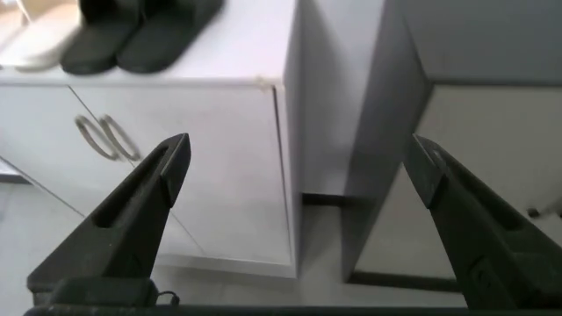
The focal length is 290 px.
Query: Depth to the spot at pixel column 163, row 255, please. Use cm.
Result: around 88.4 cm
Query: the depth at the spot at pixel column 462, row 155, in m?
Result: around 0.372 m
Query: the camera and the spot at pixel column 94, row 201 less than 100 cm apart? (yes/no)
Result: yes
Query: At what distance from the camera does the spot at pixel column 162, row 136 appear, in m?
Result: around 0.404 m
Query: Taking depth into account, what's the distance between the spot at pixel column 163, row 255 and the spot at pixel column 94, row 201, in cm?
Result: around 35.8 cm
